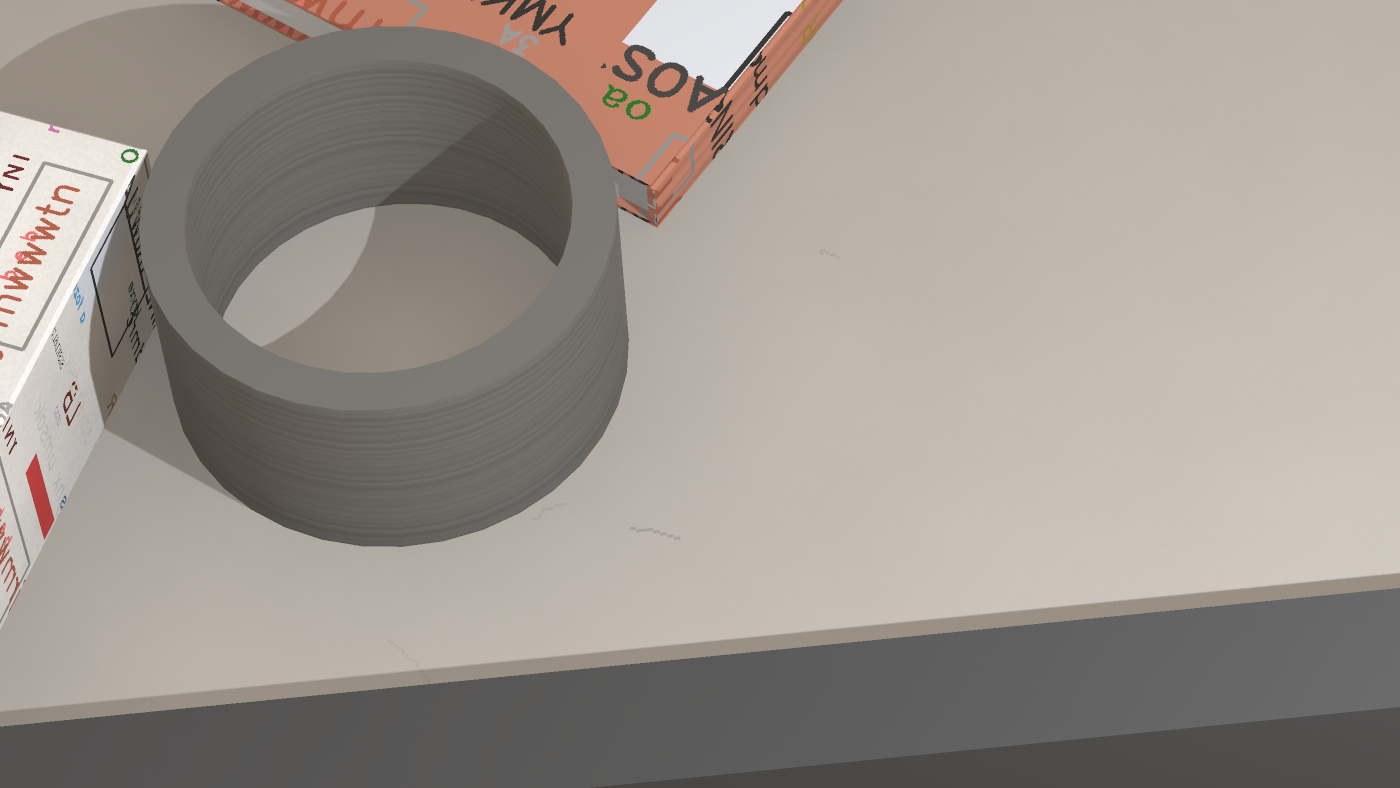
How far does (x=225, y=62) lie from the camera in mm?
1003

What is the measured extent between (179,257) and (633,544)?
105mm

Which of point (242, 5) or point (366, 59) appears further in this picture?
point (242, 5)

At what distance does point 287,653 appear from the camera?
91.9cm

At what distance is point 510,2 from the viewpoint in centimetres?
99.1

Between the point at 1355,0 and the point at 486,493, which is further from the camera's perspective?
the point at 1355,0

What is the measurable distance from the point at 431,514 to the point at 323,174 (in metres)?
0.084

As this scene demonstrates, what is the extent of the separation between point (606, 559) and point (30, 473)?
0.373ft

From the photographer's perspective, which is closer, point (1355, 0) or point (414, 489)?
point (414, 489)

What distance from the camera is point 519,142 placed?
0.945 meters

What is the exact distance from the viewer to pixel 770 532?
931 mm

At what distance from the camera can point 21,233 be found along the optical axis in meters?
0.920

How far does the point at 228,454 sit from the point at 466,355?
59mm

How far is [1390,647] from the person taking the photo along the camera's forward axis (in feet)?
2.254

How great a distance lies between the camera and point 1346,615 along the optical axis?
69.0cm

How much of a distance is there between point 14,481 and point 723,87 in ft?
0.566

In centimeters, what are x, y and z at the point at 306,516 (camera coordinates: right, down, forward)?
(-7.7, 2.4, 92.8)

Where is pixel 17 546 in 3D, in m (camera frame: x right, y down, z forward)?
(-0.133, 0.030, 0.920)

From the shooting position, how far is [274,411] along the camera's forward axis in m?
0.900

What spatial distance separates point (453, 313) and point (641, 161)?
5.0 centimetres

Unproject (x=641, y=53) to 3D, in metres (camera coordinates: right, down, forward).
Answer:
(-0.012, -0.071, 0.982)
